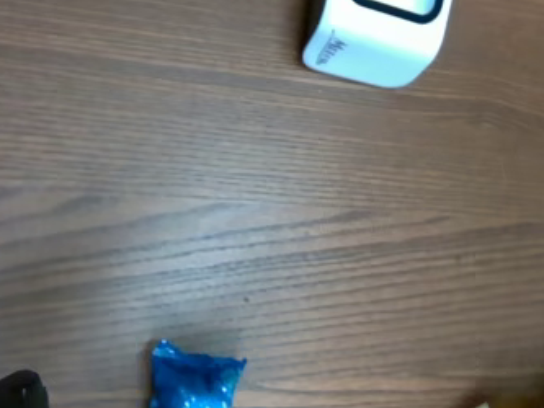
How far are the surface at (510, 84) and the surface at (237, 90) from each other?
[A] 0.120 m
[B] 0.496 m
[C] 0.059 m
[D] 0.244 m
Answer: [D]
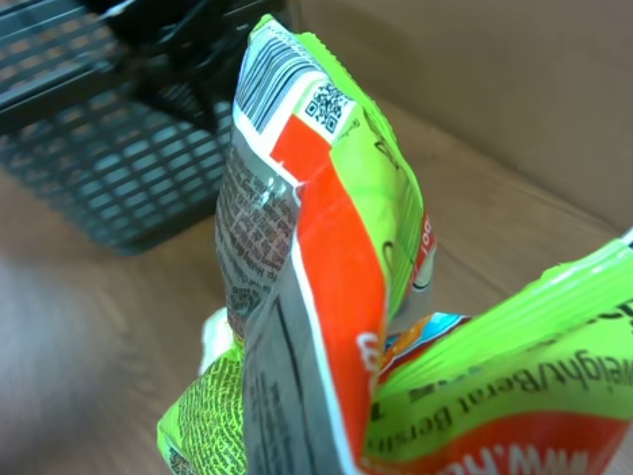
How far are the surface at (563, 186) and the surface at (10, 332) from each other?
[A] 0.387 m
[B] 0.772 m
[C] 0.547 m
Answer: [B]
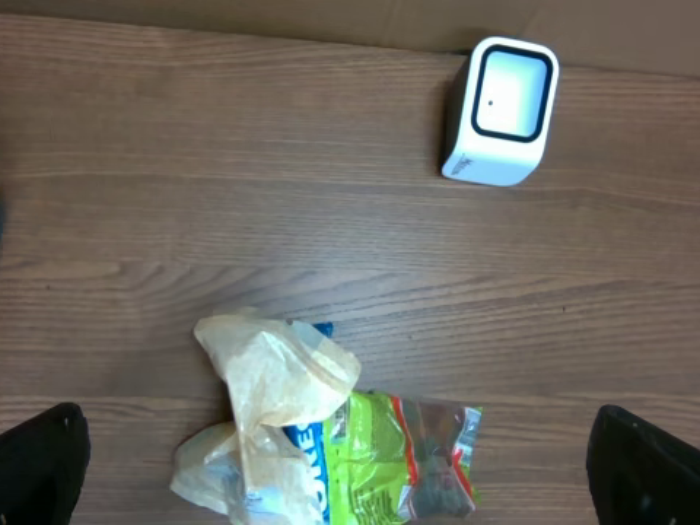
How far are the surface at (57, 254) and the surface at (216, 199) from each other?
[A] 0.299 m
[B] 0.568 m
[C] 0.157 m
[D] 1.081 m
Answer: [C]
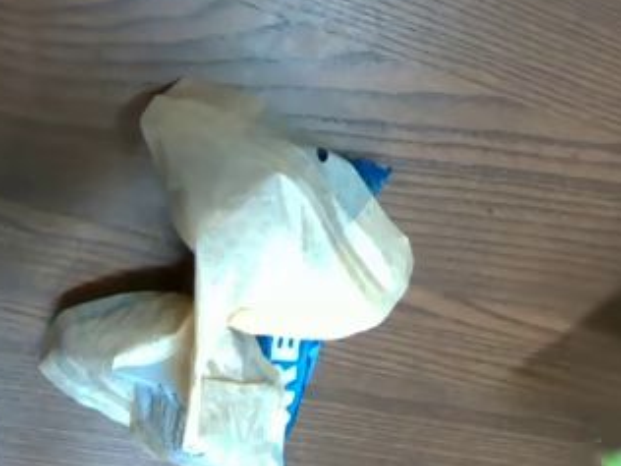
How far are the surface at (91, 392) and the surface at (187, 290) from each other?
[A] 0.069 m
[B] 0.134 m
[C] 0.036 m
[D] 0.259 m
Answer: [A]
